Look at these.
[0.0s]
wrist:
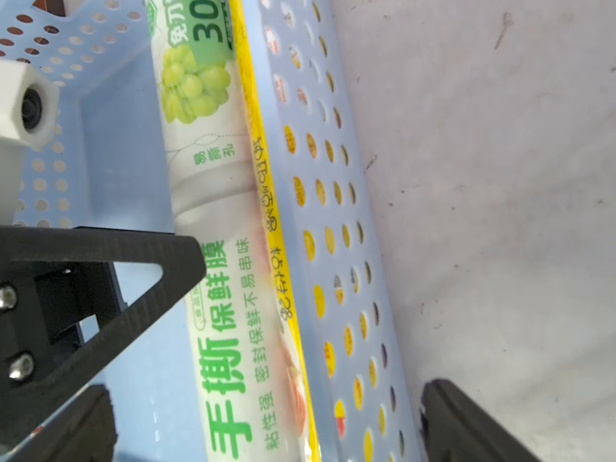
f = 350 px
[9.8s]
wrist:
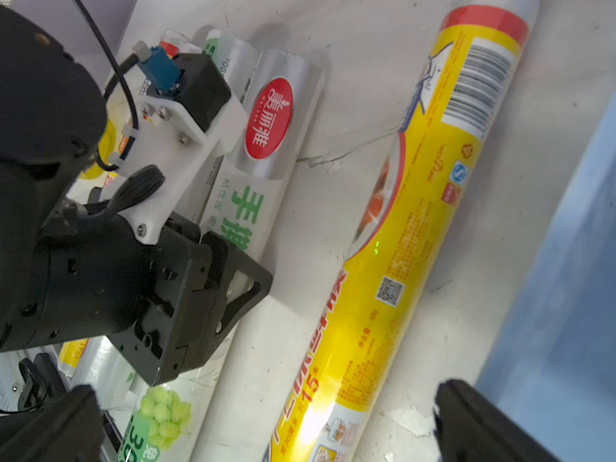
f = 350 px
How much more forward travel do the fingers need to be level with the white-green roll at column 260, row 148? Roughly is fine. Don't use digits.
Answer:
One hundred seventy-four millimetres
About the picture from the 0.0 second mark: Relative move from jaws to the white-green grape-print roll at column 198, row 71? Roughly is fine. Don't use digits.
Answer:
Thirty-two millimetres left, sixty-five millimetres up, one hundred seven millimetres forward
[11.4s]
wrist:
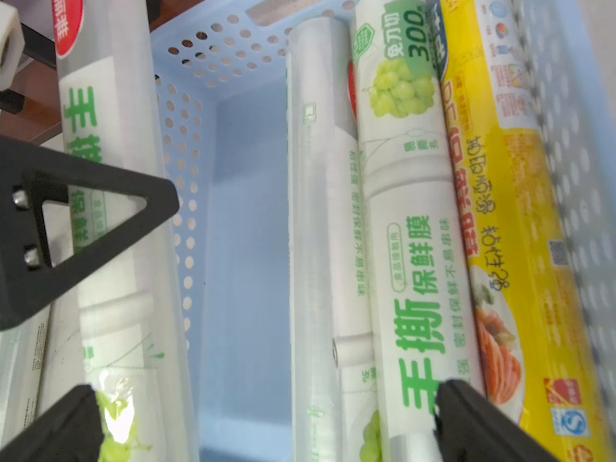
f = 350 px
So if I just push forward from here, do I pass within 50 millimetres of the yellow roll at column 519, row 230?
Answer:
No
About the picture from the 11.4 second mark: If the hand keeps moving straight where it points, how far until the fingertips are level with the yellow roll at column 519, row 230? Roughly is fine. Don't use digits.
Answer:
Seventy-three millimetres
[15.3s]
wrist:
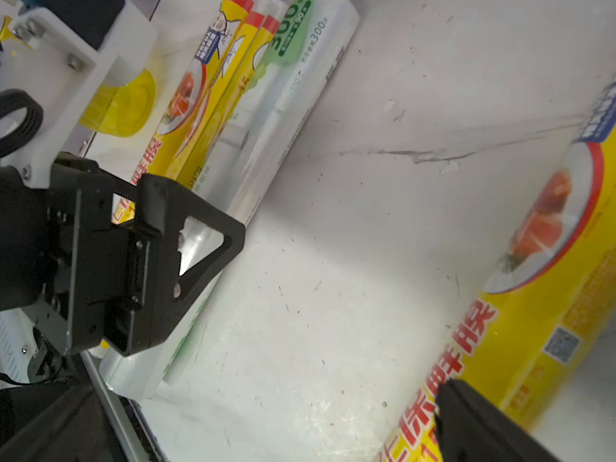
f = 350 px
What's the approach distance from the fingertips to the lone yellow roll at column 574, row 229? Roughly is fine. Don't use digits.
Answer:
Fifty-four millimetres
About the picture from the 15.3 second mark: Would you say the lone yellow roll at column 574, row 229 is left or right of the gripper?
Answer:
Right
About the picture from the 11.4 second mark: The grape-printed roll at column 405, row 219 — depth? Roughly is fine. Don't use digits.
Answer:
One hundred seventy-eight millimetres
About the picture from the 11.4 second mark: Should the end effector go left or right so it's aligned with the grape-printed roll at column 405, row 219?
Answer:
Right
